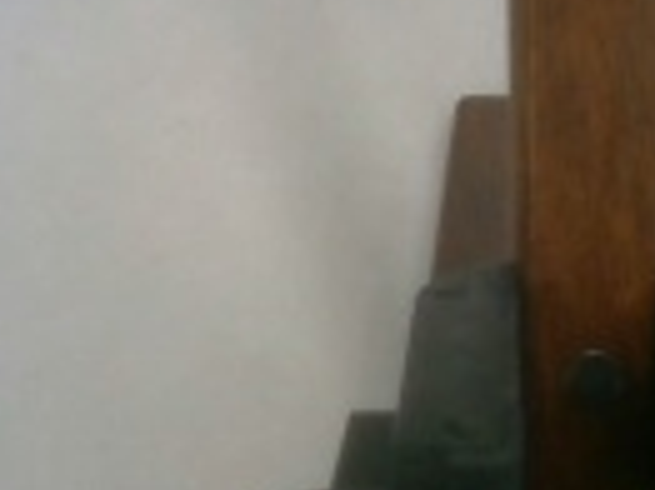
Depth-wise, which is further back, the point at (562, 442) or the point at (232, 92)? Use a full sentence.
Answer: Depth comparison of the point at (562, 442) and the point at (232, 92): the farther is the point at (232, 92).
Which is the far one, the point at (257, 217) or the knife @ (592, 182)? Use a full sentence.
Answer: Measured from the camera, the farther of the point at (257, 217) and the knife @ (592, 182) is the point at (257, 217).
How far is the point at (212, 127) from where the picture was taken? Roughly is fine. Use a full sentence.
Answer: The camera sees the point at (212, 127) at a depth of 20 centimetres.
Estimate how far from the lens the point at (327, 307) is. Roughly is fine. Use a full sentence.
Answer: The point at (327, 307) lies at roughly 19 centimetres from the camera.
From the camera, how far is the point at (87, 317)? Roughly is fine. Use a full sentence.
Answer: From the lens, the point at (87, 317) is about 20 centimetres away.
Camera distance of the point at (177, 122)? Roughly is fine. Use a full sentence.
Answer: From the lens, the point at (177, 122) is about 21 centimetres away.
